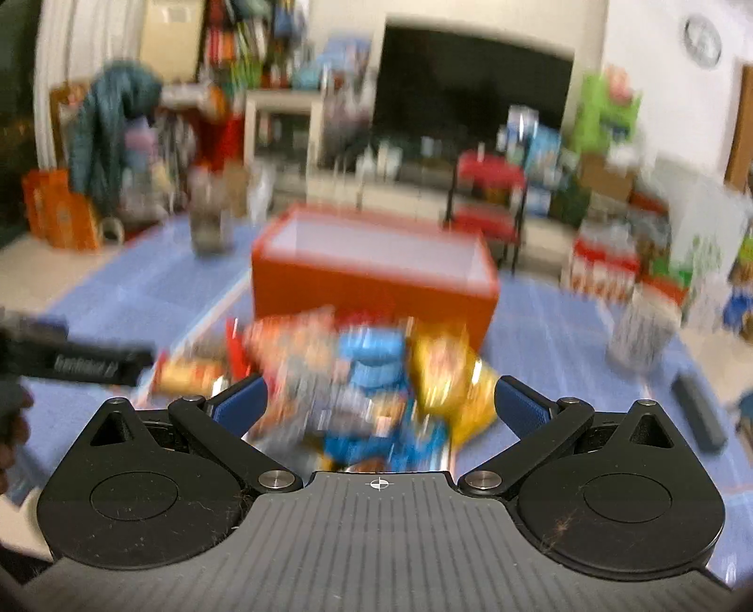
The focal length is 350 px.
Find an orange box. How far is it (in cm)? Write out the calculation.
Location: (372, 282)
Endpoints: (251, 254), (499, 294)
Apparent size = √((499 - 251)² + (294 - 254)²) = 251 px
Physical size ≈ 28.0 cm
Depth = focal length · physical size / apparent size = 350 · 28.0 / 251 = 39.0 cm
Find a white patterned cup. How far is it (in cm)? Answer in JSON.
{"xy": [640, 329], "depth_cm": 39.6}
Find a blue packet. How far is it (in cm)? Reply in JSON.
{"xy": [377, 368], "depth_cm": 31.1}
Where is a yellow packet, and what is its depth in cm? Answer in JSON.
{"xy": [447, 372], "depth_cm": 31.0}
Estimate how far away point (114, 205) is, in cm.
118.7
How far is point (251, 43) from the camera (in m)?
1.645
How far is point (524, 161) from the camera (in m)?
1.504
